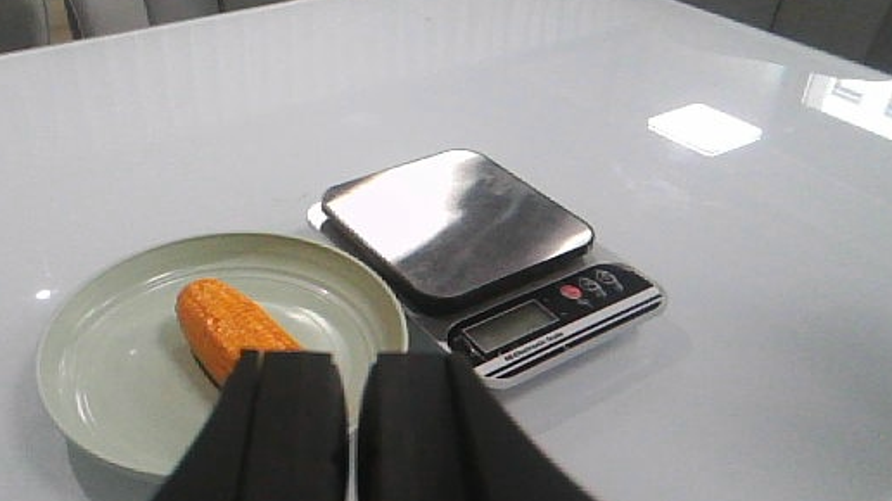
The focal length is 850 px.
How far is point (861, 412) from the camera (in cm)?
45.8
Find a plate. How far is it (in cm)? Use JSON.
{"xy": [125, 389], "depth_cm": 45.0}
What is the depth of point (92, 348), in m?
0.471
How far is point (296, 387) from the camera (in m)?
0.101
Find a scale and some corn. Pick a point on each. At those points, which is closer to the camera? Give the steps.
Scale: at (495, 268), depth ≈ 50.1 cm
Corn: at (222, 320), depth ≈ 44.5 cm
Depths: 44.5 < 50.1
Closer: corn
